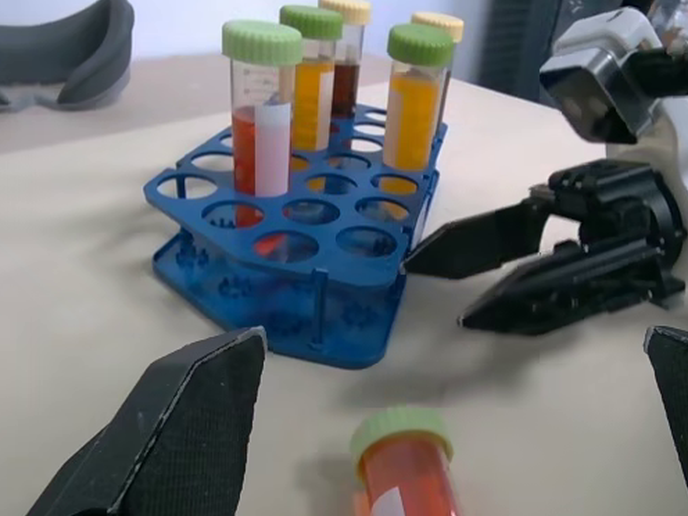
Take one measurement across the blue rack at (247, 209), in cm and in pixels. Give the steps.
Real span ≈ 13.3 cm
Opposite edges: (148, 183), (407, 252)
Apparent span = √((407 − 148)² + (252 − 183)²) = 268 px
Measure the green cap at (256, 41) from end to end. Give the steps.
Real span ≈ 3.4 cm
Opposite edges: (223, 39), (301, 46)
Apparent span = √((301 − 223)² + (46 − 39)²) = 78 px
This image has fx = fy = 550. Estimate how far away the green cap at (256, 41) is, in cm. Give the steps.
Depth = focal length × real span ÷ apparent span = 550 × 3.4 ÷ 78 = 24.0 cm
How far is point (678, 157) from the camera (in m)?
0.232
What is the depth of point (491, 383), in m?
0.244
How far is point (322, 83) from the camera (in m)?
0.319
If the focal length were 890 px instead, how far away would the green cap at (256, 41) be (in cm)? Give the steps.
Depth = focal length × real span ÷ apparent span = 890 × 3.4 ÷ 78 = 38.8 cm
